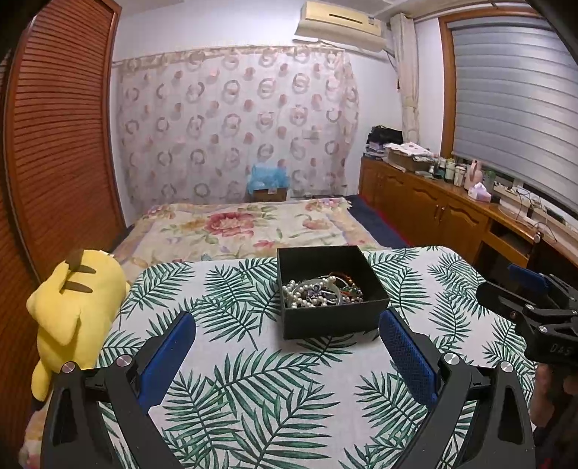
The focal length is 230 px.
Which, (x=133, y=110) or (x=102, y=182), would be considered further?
(x=133, y=110)

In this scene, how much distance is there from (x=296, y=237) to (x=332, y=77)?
1.72 m

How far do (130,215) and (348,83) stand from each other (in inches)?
98.83

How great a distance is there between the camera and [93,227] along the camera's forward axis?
0.78 meters

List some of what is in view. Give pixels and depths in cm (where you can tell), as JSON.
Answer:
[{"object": "jewelry", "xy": [319, 290], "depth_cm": 29.1}, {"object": "yellow plush toy", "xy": [76, 307]}, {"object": "open black box", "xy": [327, 321], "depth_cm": 24.8}, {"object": "palm-leaf cloth", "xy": [251, 385], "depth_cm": 20.0}]

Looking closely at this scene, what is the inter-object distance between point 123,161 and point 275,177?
4.928 ft

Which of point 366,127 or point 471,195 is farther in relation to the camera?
point 366,127

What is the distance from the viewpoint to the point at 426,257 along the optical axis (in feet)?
1.38

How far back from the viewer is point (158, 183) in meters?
1.87

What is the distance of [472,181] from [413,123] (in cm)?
89.2

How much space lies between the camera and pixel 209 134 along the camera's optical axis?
181.2cm

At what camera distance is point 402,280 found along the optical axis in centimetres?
35.8

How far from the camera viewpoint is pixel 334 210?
1401mm

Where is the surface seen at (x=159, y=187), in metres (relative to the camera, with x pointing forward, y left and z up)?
(1.885, 1.219, 0.457)

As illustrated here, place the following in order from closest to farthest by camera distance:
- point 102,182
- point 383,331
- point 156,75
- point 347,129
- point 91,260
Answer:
point 383,331, point 91,260, point 102,182, point 156,75, point 347,129

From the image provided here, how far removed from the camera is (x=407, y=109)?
1733mm

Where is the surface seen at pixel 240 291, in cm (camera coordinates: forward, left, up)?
(33.6, 7.3, -8.6)

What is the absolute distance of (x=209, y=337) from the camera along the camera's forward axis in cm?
25.4
